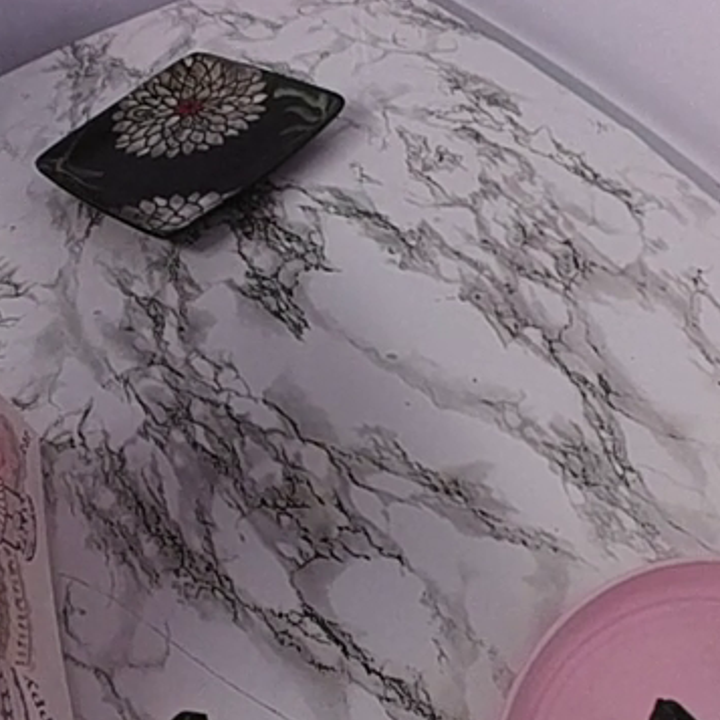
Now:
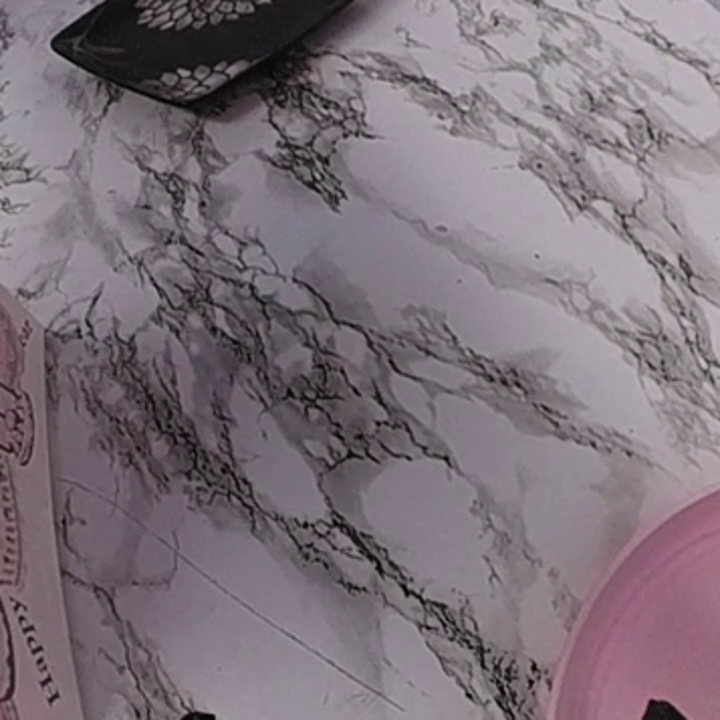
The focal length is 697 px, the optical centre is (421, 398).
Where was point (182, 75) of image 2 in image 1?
[159, 204]
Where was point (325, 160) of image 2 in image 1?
[289, 291]
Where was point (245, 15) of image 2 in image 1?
[214, 146]
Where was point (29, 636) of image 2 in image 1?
[41, 709]
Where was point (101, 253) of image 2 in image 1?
[90, 370]
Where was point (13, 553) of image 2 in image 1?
[24, 638]
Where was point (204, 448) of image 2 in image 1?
[190, 549]
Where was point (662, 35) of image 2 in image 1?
[589, 167]
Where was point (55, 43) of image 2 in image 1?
[40, 163]
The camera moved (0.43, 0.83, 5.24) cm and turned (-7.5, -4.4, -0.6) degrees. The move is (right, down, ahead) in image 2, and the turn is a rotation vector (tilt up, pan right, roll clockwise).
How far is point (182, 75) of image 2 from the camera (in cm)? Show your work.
Match in image 1: (159, 204)
Lens distortion: too large to triangulate
Depth by eye ≈ 40.2 cm
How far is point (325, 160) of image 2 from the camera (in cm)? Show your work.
Match in image 1: (289, 291)
Lens distortion: too large to triangulate
Depth by eye ≈ 36.8 cm
